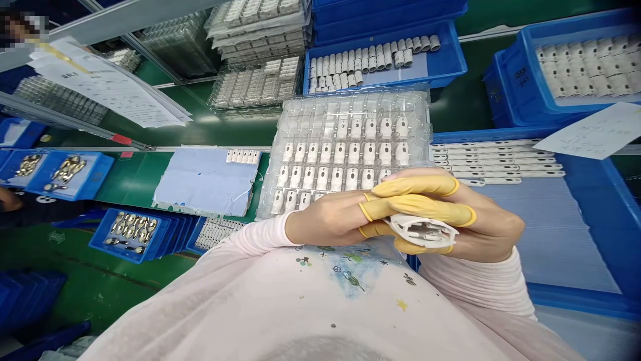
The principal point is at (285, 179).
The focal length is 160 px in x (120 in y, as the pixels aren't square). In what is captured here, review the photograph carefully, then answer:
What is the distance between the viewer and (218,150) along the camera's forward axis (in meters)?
0.754

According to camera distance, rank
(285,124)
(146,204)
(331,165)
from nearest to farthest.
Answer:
1. (331,165)
2. (285,124)
3. (146,204)

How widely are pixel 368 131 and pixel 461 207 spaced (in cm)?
36.4

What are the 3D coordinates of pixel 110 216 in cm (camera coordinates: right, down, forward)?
(-152.8, 42.8, 137.5)

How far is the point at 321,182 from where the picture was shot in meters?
0.390

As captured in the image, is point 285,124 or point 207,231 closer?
point 285,124

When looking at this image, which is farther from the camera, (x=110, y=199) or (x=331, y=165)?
(x=110, y=199)

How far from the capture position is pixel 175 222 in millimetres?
1268

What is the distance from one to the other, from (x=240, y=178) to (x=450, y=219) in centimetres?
64.9

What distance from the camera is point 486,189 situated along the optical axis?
48.2 centimetres

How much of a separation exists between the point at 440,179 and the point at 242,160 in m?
0.659

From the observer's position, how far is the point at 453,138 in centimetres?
51.9

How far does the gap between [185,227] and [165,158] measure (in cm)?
85.2

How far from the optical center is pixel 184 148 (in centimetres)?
82.2

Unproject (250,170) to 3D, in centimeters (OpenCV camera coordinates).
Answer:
(-14.5, -4.9, 67.2)

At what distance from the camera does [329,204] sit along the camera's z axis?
0.154 metres

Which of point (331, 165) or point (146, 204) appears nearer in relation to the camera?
point (331, 165)

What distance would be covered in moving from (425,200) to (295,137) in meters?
0.389

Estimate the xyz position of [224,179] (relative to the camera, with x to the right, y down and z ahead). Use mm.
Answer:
(-267, -2, 699)

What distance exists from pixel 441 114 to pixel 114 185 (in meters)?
1.765

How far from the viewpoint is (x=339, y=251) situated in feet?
0.787

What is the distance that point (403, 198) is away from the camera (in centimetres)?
10.6

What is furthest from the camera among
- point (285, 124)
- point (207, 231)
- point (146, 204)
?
point (207, 231)
